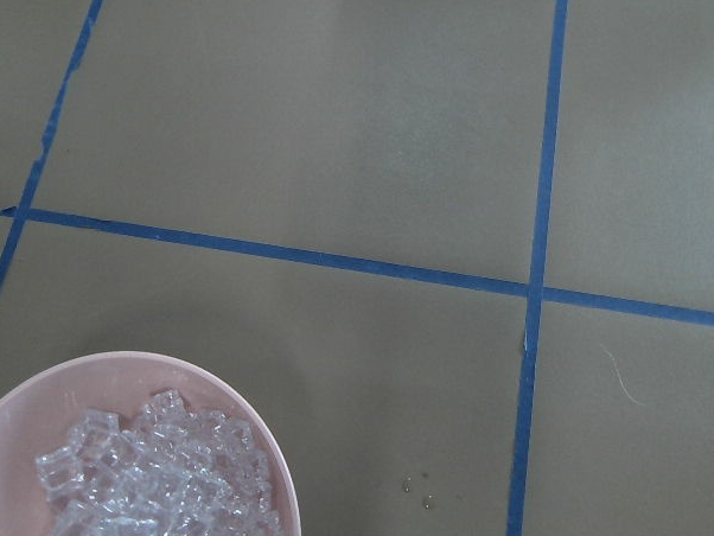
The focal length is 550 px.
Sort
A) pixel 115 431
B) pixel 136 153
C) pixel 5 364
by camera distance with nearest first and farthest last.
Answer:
pixel 115 431 < pixel 5 364 < pixel 136 153

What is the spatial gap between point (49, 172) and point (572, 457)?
0.45 metres

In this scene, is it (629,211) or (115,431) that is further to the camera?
(629,211)

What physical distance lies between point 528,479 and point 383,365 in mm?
124

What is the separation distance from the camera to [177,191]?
436mm

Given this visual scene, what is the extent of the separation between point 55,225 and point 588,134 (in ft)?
1.41

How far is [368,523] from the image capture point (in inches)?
14.60

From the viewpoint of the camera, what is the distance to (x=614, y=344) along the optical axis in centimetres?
39.6

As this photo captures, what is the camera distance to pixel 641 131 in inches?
17.22

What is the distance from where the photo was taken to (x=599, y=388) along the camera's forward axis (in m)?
0.39

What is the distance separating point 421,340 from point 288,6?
312 millimetres

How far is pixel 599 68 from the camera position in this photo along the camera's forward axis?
45.3 centimetres

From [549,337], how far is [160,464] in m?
0.28

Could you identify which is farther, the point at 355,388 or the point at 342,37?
the point at 342,37

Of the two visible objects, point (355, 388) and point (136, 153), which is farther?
point (136, 153)

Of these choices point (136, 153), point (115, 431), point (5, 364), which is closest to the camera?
point (115, 431)

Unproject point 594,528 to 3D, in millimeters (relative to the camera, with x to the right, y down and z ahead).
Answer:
(158, 173, 366)

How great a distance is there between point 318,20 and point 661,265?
1.121 ft

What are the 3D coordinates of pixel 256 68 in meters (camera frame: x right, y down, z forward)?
(-0.085, -0.169, 0.462)

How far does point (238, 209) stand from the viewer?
0.43 metres

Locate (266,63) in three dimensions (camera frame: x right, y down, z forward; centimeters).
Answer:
(-7.7, -17.4, 46.3)

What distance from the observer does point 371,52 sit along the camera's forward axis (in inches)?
18.23

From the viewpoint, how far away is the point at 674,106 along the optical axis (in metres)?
0.44
